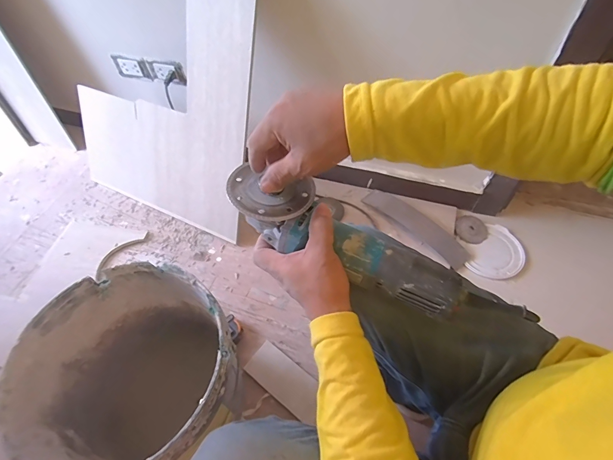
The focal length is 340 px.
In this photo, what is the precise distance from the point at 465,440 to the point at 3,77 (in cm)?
157.7

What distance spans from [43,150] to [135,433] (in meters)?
1.13

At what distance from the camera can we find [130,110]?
3.136ft

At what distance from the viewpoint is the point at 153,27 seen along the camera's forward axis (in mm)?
939

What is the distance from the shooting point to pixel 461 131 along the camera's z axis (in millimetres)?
288

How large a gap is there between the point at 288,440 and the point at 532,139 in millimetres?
358

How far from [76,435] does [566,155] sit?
0.76m

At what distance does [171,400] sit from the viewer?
0.74m

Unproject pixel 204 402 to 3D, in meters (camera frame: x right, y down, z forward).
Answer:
(-0.137, 0.232, 0.462)

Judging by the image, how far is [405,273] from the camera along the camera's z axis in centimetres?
35.7

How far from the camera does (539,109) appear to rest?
273 millimetres

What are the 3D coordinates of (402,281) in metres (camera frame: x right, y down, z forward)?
(0.100, 0.054, 0.359)

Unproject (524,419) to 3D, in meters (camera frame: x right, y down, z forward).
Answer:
(0.182, 0.158, 0.287)

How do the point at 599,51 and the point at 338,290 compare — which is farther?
the point at 599,51

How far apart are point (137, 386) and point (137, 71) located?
0.89 metres

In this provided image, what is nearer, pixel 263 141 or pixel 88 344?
pixel 263 141

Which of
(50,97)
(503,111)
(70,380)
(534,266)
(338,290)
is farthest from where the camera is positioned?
(50,97)

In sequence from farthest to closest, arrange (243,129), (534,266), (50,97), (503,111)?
(50,97) > (534,266) > (243,129) > (503,111)

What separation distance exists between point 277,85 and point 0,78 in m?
0.98

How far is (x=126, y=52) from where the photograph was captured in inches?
40.01

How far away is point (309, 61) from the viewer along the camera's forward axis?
0.83 m

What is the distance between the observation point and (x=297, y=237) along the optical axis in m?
0.38

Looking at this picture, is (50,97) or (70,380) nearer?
(70,380)
